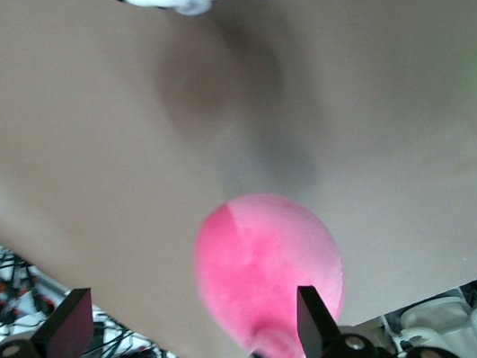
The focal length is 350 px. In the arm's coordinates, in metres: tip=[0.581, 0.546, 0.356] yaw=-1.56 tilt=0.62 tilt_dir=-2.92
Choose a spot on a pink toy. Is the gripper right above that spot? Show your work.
Pink toy: at (262, 245)
Spot straight below the gripper: (161, 27)
Gap right in the image ~ 0.071 m
Gap up in the image ~ -0.123 m
Image right, in the arm's axes = (cos(yaw), sin(yaw)) = (cos(-1.56), sin(-1.56)) = (0.011, -1.000)
Image up, in the arm's axes = (-sin(yaw), cos(yaw)) = (1.000, 0.011)
Move = gap right * image right + gap up * image up = 0.071 * (0.011, -1.000) + (-0.123) * (1.000, 0.011) = (-0.122, -0.072) m
New position = tip + move = (0.581, 0.546) + (-0.122, -0.072) = (0.459, 0.474) m
Distance to move = sqrt((-0.122)**2 + (-0.072)**2) = 0.142 m
Lined up (within 0.02 m)? 0.142 >= 0.02, so no
